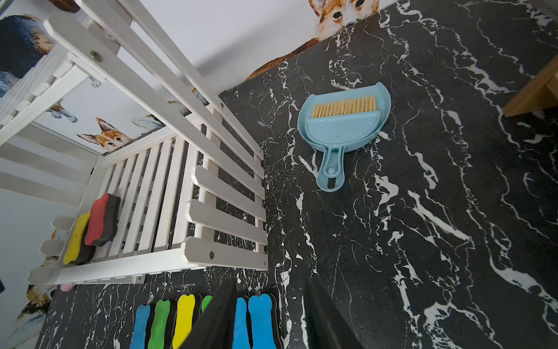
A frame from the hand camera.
Please estimate how far the yellow foam eraser at (x=74, y=246) lies ahead of the gripper tips along its pointing axis. Reply in plain English. Answer: Estimated 158 millimetres.
How far apart sideways are the gripper tips and the yellow foam eraser at (x=74, y=246), and in what direction? Reply in plain English. Answer: Close to 302 millimetres left.
fingertips to the separate red eraser at (x=101, y=231), forward component along the tool axis only? Reply in plain English. Answer: 159 millimetres in the pointing direction.
Do we move right or left to line up with the separate red eraser at (x=101, y=231)? Reply in plain English. Answer: Going by the photo, left.
